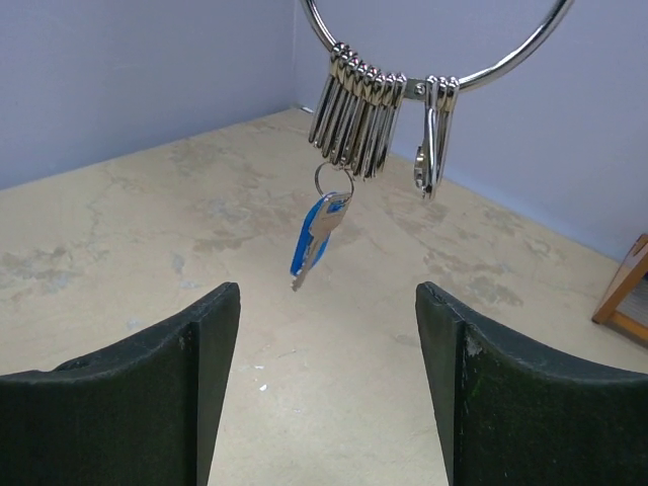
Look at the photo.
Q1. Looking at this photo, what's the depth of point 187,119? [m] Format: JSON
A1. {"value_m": 0.744}

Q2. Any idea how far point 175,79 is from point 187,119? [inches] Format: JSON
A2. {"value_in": 3.0}

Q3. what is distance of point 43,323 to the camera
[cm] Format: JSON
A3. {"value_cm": 38.5}

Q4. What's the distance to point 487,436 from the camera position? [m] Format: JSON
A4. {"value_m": 0.083}

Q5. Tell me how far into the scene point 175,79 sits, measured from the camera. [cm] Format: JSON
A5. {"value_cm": 69.1}

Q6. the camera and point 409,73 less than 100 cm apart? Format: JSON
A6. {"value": true}

